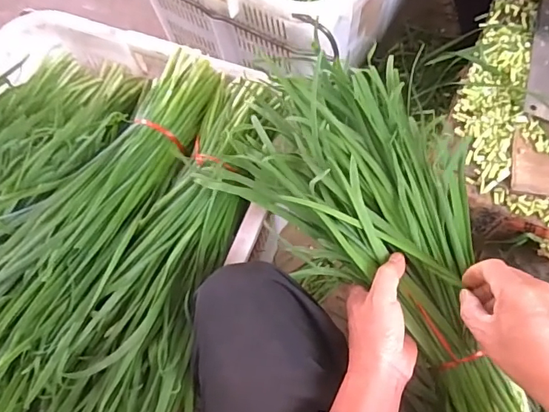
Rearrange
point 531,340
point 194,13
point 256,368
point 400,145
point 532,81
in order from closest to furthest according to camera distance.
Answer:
point 531,340 → point 256,368 → point 400,145 → point 532,81 → point 194,13

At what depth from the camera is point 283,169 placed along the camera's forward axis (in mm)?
524

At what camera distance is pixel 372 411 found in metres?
0.417

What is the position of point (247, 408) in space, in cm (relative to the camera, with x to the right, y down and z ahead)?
(-2.4, 18.6, 42.9)

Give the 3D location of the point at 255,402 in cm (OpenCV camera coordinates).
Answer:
(-1.7, 18.1, 43.1)

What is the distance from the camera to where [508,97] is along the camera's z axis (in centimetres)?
74.4

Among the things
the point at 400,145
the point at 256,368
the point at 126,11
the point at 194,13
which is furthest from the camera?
the point at 126,11

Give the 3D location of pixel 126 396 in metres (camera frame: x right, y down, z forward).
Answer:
(-0.146, 0.190, 0.477)

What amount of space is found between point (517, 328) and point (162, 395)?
1.126ft

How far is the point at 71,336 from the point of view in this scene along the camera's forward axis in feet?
1.567

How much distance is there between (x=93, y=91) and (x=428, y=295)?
1.916 feet

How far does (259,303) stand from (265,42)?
1.922 feet

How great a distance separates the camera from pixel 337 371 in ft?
1.509

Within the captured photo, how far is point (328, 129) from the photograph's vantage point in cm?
51.4

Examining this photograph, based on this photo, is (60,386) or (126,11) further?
(126,11)

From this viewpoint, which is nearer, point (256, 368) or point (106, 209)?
point (256, 368)

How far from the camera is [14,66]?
75.6 cm

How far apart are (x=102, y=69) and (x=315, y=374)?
0.591m

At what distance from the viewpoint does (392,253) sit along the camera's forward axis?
495mm

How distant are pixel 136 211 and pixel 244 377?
0.805ft

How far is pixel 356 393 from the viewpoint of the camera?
422 mm

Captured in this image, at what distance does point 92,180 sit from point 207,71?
21.2 cm
